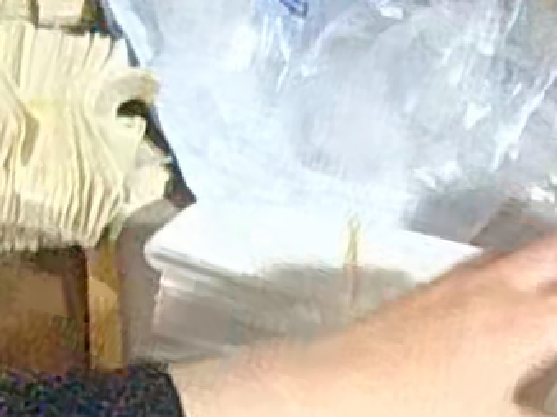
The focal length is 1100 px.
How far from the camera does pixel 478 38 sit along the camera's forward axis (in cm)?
63.0

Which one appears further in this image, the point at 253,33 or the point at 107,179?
the point at 253,33

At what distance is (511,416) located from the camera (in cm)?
36.8

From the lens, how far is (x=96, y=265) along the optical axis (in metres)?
0.599

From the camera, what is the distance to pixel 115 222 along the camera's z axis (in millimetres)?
600

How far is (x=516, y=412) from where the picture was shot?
369mm

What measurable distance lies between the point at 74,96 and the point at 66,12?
0.311 ft

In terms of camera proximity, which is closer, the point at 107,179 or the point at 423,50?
the point at 107,179

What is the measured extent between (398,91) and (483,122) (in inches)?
2.09

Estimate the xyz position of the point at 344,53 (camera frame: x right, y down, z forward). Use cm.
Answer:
(4.0, -9.5, 67.0)

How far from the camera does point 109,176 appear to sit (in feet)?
1.892

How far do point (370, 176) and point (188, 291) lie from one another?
0.145 m

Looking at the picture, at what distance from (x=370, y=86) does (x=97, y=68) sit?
0.167 metres

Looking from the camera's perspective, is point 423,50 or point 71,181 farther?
point 423,50

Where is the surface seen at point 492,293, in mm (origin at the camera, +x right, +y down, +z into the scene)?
(74, 29, 383)

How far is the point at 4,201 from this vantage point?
55.7 centimetres

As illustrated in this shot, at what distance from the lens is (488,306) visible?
37.7cm

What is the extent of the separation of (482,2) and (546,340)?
0.308 meters

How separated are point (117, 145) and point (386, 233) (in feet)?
0.542

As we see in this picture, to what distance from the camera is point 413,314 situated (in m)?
0.371

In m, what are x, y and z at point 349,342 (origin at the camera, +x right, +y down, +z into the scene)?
(0.023, 0.044, 0.361)
